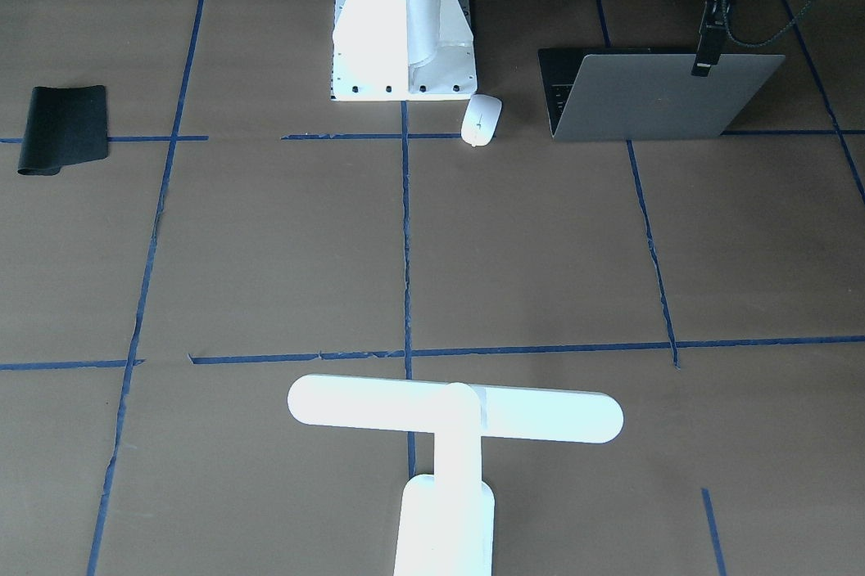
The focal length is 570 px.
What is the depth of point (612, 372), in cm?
84.1
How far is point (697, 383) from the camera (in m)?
0.841
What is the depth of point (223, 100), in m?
1.011
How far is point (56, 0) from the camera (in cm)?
109.0
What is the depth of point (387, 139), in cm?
99.0
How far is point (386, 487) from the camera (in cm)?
75.8
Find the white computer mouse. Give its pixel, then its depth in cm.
(481, 117), 99.2 cm
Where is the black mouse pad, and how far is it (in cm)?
(64, 126), 97.6 cm
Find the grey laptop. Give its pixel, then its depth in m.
(598, 93), 0.875 m
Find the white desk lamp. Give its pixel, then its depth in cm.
(447, 519), 42.3 cm
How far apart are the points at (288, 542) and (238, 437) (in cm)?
15.6
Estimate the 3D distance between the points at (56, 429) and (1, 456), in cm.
6.9
